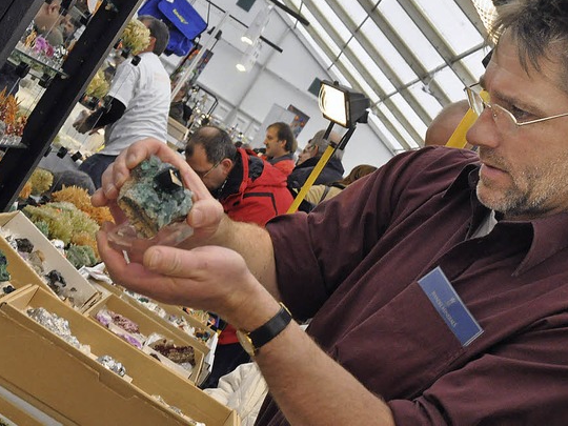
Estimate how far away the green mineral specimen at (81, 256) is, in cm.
335.0
